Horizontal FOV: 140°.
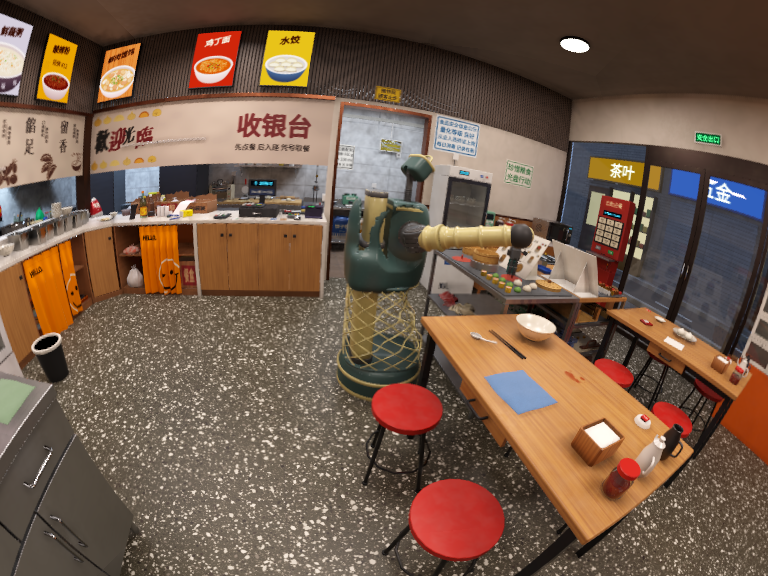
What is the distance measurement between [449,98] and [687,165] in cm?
297.9

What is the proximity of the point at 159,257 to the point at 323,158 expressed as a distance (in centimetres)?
210.8

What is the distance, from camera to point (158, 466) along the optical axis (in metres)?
1.09

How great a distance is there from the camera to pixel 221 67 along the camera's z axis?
2.53 meters

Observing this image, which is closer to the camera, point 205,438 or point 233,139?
point 205,438

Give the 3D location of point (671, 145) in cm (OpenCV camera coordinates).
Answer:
(328.9, -163.0, 223.4)

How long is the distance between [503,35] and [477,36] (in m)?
0.30

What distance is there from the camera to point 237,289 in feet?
9.96

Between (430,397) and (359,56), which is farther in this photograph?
(359,56)

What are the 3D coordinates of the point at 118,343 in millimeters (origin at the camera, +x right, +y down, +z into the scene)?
(-2186, 457, 1901)

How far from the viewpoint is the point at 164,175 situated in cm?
384.9

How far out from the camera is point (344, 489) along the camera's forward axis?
4.069 ft

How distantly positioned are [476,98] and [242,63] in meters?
2.87

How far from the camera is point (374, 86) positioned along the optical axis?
121.82 inches

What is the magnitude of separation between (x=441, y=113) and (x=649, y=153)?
267.9cm

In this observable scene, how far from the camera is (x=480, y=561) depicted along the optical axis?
2.957 feet

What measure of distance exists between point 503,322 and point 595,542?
1.15m

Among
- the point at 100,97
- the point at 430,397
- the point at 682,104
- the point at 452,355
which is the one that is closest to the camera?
the point at 452,355

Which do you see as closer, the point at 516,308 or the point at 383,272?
the point at 383,272

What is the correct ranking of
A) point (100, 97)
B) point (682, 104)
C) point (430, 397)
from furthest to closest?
1. point (100, 97)
2. point (682, 104)
3. point (430, 397)

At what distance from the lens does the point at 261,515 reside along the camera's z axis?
1025mm

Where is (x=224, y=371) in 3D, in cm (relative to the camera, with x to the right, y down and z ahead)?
(-110.1, 57.6, 191.8)

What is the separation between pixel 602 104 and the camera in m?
3.11
